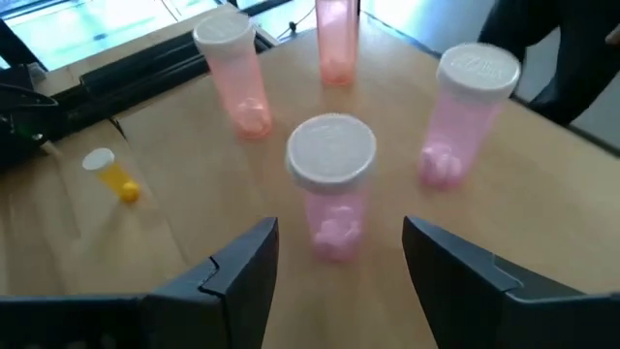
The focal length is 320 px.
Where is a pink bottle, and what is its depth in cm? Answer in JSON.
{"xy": [479, 72], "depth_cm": 10.9}
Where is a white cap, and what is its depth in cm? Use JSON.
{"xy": [332, 142], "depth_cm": 9.4}
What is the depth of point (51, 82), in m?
0.483
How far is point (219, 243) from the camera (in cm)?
14.3
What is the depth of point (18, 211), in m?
0.344
